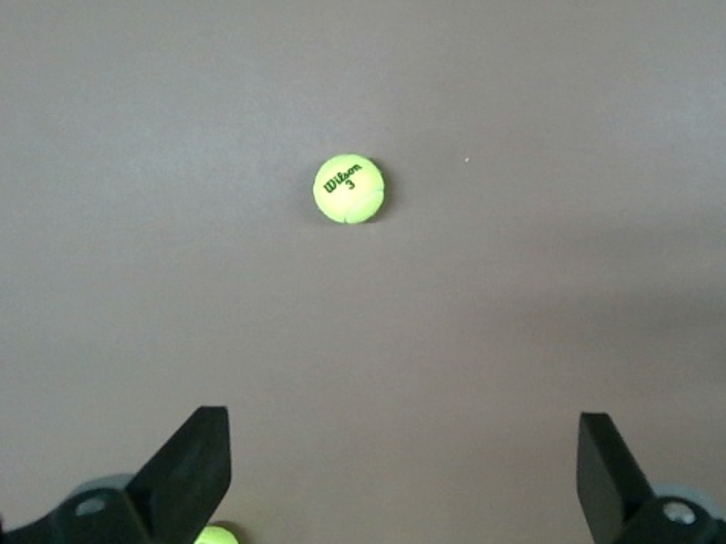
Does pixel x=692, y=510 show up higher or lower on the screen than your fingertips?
Pixel x=692, y=510 is lower in the photo.
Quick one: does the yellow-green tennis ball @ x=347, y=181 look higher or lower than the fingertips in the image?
The yellow-green tennis ball @ x=347, y=181 is higher in the image.
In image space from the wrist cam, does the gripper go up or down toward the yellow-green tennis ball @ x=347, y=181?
The gripper should go up.
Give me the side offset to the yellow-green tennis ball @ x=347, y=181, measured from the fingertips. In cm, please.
My estimate is 7.9 cm left.
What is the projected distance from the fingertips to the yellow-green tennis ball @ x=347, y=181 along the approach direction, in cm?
40.3 cm from the fingertips.
